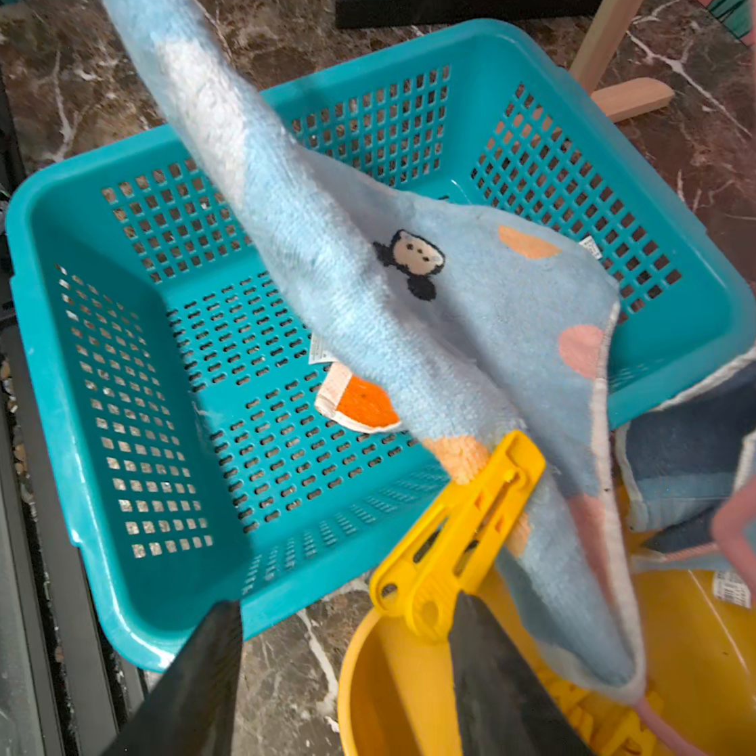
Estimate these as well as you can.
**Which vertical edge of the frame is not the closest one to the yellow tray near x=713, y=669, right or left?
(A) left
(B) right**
A

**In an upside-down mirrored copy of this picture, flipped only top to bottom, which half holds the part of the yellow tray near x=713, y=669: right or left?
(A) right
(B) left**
A

